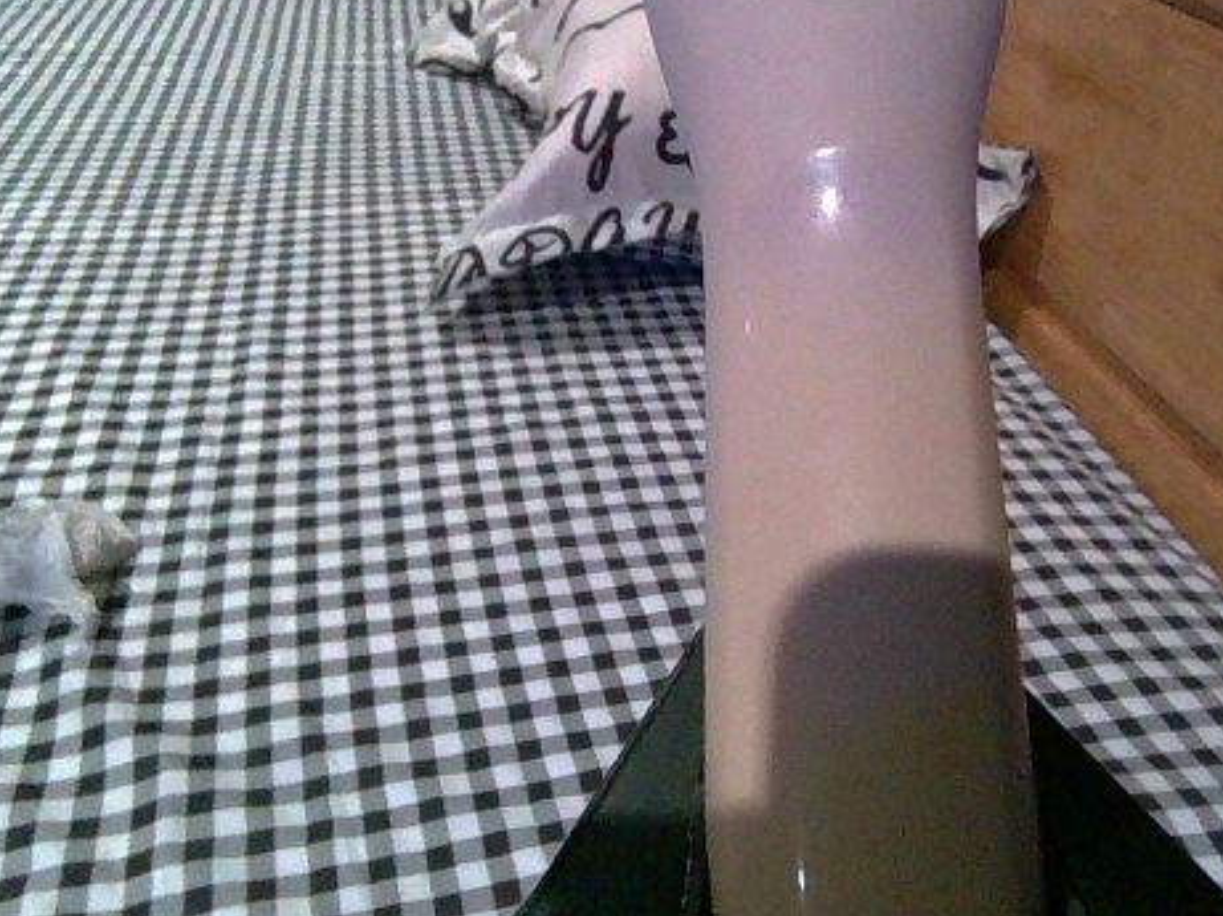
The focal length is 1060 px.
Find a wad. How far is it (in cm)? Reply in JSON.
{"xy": [49, 561], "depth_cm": 45.7}
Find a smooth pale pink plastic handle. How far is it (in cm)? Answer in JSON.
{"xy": [836, 306], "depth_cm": 8.2}
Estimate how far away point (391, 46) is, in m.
1.186
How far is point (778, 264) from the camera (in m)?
0.085
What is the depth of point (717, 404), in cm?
8.6
